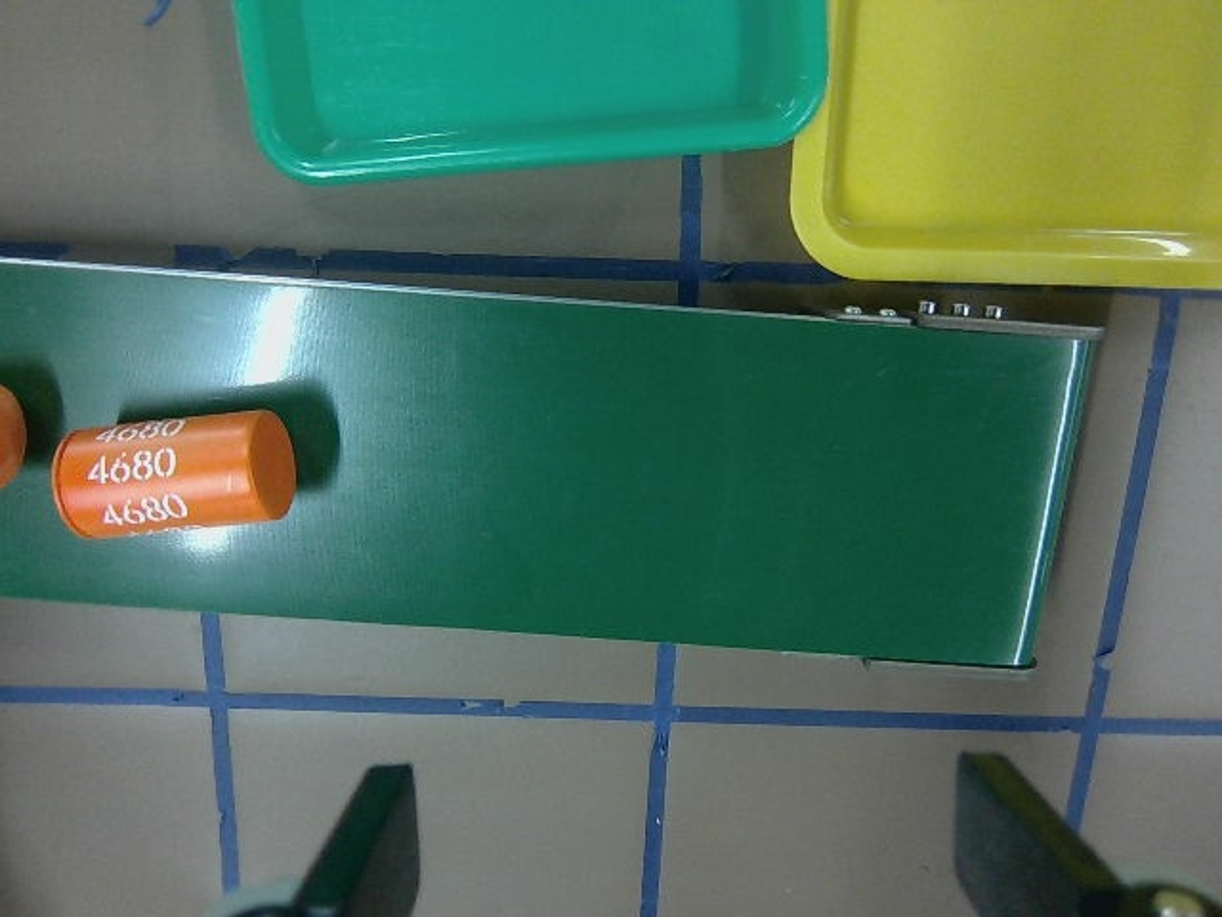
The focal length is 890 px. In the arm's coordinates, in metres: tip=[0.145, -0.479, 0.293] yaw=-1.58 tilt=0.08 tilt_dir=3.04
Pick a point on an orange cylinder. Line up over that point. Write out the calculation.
Orange cylinder: at (222, 469)
Spot straight below the gripper: (646, 495)
Error right in the picture ≈ -0.169 m
Error up in the picture ≈ 0.021 m
Picture right, in the arm's axes = (cos(yaw), sin(yaw)) = (cos(-1.58), sin(-1.58)) = (-0.009, -1.000)
Picture up, in the arm's axes = (-sin(yaw), cos(yaw)) = (1.000, -0.009)
Move = error right × picture right + error up × picture up = -0.169 × (-0.009, -1.000) + 0.021 × (1.000, -0.009) = (0.023, 0.169) m
Target = tip + move = (0.145, -0.479) + (0.023, 0.169) = (0.168, -0.310) m
Length of the move = √(0.023² + 0.169²) = 0.171 m
Lined up to begin with (within 0.02 m)? 0.171 ≥ 0.02, so no
